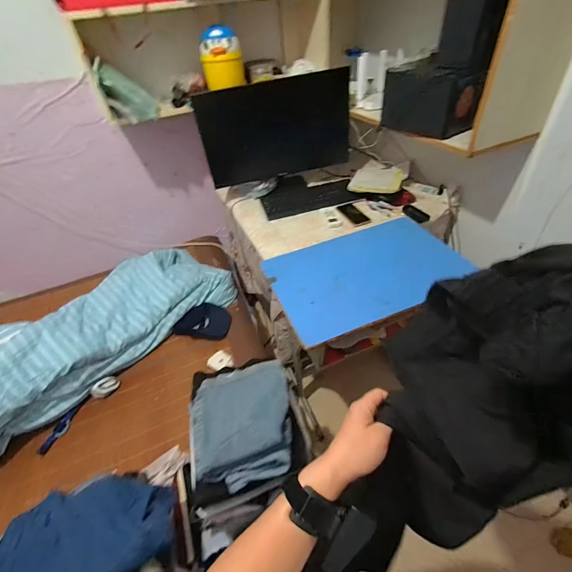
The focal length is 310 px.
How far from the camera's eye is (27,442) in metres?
1.071

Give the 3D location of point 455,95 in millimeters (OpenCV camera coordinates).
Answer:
(498, -562, 934)

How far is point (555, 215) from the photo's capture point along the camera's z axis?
1.030 metres

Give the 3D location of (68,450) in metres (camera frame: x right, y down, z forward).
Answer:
(-0.716, 0.543, 1.025)

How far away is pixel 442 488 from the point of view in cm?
32.9

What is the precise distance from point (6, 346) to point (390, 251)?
1317mm

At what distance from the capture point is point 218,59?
46.67 inches

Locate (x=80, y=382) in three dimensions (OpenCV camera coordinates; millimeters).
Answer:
(-732, 343, 1111)

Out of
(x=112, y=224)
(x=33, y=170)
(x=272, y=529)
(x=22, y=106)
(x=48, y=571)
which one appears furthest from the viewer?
(x=112, y=224)

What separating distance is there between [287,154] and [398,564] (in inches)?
66.24

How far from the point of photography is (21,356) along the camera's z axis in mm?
1007

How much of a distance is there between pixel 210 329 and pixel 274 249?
1.563 feet

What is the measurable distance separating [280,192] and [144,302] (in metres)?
0.780

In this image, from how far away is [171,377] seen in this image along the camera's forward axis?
47.79 inches

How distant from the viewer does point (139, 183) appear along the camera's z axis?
1646mm

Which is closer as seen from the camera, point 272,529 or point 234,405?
point 272,529

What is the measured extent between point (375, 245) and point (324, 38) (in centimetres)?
91.2

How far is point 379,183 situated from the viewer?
54.90 inches

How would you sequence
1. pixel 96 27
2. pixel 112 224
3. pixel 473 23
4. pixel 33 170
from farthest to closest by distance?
1. pixel 112 224
2. pixel 33 170
3. pixel 96 27
4. pixel 473 23

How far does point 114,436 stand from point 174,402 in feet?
0.690

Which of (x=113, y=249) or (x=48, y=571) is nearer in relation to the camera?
(x=48, y=571)

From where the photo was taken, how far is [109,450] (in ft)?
3.327

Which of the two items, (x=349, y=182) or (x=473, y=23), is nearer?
(x=473, y=23)
